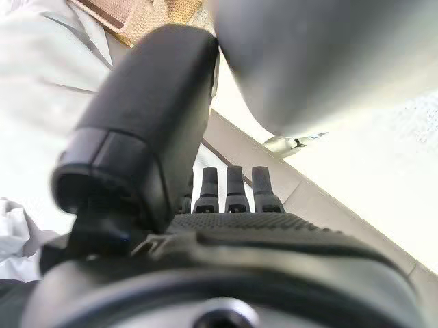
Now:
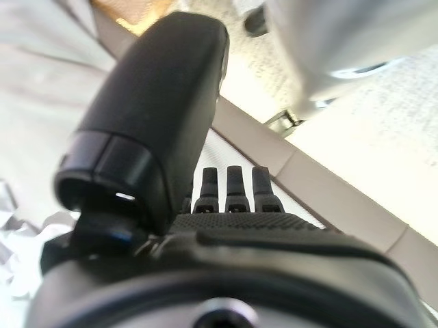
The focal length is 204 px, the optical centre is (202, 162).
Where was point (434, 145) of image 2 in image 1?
out of view
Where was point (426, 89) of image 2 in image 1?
out of view
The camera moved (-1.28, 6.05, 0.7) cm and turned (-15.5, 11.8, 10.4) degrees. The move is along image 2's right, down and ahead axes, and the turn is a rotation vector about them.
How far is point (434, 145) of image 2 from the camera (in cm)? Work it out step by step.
Match in image 1: out of view, so can't triangulate
Estimated depth ≈ 49.0 cm
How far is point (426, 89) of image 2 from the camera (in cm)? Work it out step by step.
Match in image 1: out of view, so can't triangulate
Estimated depth ≈ 47.9 cm
